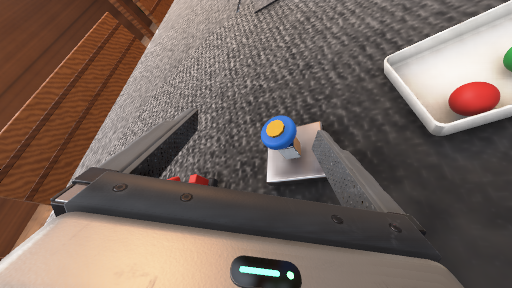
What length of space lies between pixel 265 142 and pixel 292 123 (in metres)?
0.040

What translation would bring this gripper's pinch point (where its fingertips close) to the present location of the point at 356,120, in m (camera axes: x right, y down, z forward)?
(0.144, -0.018, 0.066)

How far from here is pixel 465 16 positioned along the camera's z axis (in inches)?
10.45

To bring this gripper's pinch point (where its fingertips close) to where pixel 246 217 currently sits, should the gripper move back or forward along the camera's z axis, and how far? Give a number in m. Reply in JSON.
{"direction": "back", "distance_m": 0.141}

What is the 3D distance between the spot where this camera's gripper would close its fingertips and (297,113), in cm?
15.0

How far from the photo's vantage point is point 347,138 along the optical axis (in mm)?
268

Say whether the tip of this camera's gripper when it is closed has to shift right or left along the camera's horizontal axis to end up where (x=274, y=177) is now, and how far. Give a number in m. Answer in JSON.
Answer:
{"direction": "right", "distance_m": 0.025}

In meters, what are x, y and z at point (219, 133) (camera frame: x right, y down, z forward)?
(-0.080, -0.023, 0.416)

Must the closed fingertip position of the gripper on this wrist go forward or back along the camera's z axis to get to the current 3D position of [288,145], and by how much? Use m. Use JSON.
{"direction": "forward", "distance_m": 0.020}

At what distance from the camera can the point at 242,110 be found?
16.30 inches

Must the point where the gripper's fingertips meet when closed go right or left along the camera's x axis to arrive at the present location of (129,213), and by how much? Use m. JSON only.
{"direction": "left", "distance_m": 0.042}

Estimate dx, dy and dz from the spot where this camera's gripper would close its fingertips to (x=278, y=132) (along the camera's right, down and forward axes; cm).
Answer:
(2.5, 0.2, 1.8)

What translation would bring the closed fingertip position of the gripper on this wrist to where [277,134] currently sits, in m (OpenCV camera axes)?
(0.024, 0.004, 0.017)

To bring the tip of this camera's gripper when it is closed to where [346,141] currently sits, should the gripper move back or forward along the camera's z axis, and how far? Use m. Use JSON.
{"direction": "forward", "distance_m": 0.059}

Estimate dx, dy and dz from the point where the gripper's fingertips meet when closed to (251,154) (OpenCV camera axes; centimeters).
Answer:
(-1.0, 3.5, 13.4)

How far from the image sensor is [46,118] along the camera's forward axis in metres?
1.129

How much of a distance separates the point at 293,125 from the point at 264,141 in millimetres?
40

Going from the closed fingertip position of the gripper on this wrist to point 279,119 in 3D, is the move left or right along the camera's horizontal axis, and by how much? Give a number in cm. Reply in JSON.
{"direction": "right", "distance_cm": 2.8}

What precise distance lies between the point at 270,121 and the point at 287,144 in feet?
0.134

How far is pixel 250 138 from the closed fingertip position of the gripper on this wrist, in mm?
155
